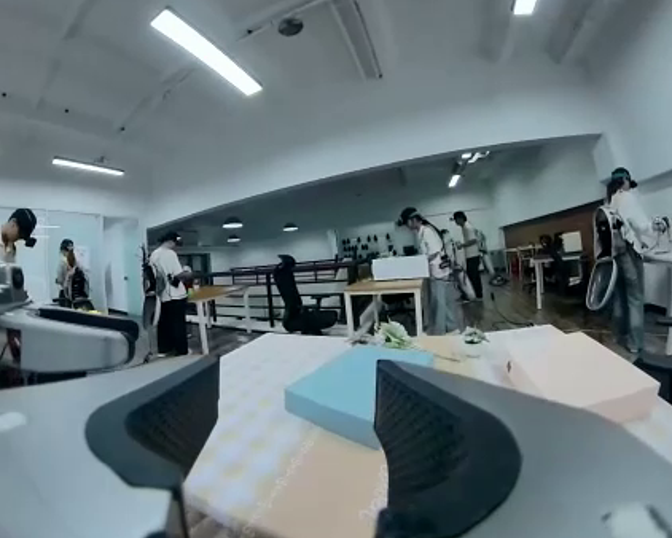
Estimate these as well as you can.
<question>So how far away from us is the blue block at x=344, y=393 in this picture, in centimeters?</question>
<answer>Depth: 46.9 centimeters.</answer>
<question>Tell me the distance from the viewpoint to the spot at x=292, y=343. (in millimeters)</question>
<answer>Roughly 980 millimeters from the viewpoint.</answer>
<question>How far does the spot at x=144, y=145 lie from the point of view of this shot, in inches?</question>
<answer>Maybe 133.0 inches.</answer>
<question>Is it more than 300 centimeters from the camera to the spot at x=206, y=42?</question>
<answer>no</answer>
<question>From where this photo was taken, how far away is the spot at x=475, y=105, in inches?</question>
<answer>Close to 90.6 inches.</answer>
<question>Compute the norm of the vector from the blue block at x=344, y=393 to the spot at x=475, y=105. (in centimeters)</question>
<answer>324.1 centimeters</answer>
